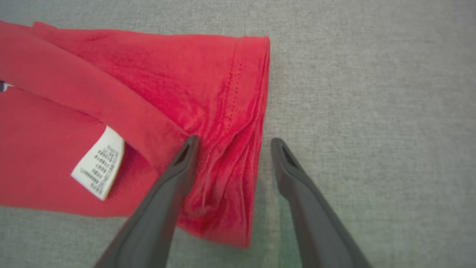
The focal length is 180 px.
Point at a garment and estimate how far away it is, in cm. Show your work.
Position in the image: (169, 88)
Edge pixels: (123, 216), (135, 32)
Span in pixels = sqrt((135 - 123)^2 + (216 - 32)^2) = 184 px
True span ≈ 11.3 cm
Distance from the camera = focal length * true span / span in pixels = 180 * 11.3 / 184 = 11.1 cm
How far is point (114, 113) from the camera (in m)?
0.100
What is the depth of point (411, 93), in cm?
10.3
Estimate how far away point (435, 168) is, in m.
0.091
